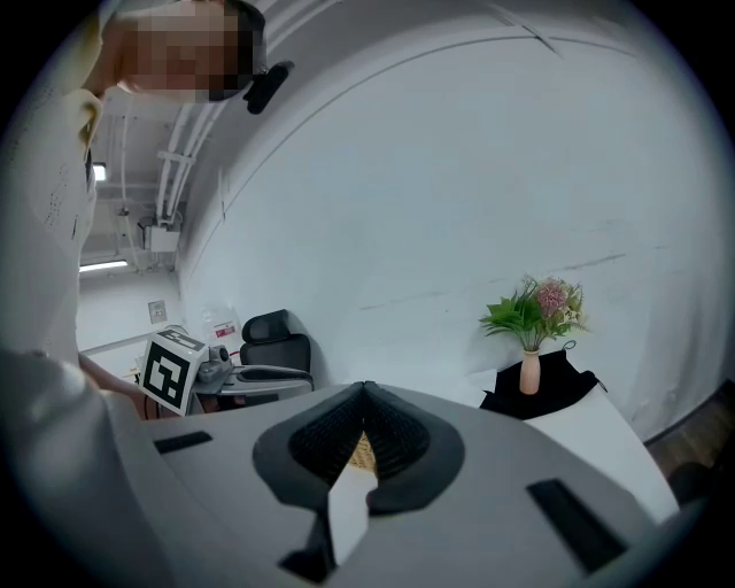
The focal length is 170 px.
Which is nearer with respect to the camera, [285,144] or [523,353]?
[523,353]

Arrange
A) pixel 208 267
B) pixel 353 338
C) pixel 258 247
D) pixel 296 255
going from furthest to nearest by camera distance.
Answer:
pixel 208 267 > pixel 258 247 > pixel 296 255 > pixel 353 338

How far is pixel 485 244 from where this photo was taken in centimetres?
46.3

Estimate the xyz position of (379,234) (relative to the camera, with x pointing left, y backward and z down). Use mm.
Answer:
(-48, -621, -229)

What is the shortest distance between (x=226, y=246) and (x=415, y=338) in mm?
1669

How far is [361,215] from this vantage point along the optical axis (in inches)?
25.34

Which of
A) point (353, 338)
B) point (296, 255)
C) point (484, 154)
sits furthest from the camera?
point (296, 255)

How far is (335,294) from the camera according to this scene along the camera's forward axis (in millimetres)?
750

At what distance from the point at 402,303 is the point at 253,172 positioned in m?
1.380

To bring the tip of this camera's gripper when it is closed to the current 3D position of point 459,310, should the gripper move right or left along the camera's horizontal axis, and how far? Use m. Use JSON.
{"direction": "right", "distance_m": 0.313}

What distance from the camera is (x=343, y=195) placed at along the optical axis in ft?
2.185

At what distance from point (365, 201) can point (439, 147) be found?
1.106 feet

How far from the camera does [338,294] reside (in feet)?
2.438

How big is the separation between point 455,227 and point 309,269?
25.39 inches

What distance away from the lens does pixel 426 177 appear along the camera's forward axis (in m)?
0.510

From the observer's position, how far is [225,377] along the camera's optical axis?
157mm

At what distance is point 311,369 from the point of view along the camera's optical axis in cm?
89.8

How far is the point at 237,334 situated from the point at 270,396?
1514mm

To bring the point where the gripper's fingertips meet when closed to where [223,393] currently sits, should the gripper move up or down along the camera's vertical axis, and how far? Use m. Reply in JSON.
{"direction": "down", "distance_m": 0.043}

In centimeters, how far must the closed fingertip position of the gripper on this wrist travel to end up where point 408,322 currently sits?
53.4

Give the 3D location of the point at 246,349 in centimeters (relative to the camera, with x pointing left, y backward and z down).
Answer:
(73.3, -90.8, 32.6)

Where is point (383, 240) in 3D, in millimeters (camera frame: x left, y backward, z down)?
(-60, -619, -206)

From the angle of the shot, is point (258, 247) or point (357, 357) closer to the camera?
point (357, 357)

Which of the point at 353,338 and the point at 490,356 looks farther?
the point at 353,338

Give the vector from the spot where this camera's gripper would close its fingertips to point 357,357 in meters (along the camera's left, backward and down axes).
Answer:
(0.032, -0.634, 0.219)

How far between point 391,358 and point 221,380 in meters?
0.600

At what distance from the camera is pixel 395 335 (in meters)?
0.644
